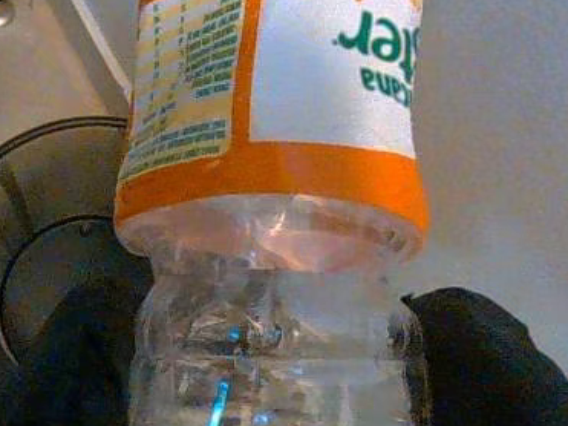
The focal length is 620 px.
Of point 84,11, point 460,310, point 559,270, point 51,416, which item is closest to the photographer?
point 51,416

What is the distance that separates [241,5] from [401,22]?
0.023 meters

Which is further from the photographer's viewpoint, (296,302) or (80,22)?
(80,22)

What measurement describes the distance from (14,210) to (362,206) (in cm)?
53.7

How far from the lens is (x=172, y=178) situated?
0.257 ft

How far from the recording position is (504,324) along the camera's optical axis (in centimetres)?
8.1

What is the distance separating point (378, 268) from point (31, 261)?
0.604m

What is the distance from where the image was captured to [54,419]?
63 millimetres

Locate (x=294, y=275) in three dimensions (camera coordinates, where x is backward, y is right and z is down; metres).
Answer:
(-0.077, 0.001, 0.008)

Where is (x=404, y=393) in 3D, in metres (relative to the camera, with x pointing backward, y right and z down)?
(-0.079, 0.015, 0.023)

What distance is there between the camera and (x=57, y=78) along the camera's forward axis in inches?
27.60

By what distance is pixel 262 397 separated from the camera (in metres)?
0.073

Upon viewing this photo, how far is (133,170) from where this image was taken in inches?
3.30

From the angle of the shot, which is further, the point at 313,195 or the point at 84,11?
the point at 84,11

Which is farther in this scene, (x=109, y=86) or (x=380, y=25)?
(x=109, y=86)

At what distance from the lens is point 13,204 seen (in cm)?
53.9

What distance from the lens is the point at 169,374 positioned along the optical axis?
0.246 feet

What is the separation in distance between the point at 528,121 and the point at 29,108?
1.942 feet

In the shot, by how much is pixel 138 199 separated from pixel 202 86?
17 millimetres

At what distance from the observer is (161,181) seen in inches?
3.12

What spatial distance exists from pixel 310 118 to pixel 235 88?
0.011m

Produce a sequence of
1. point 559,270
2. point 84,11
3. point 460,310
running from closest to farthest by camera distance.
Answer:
1. point 460,310
2. point 559,270
3. point 84,11

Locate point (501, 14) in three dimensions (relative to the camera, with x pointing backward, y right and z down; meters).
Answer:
(-0.225, 0.074, -0.068)
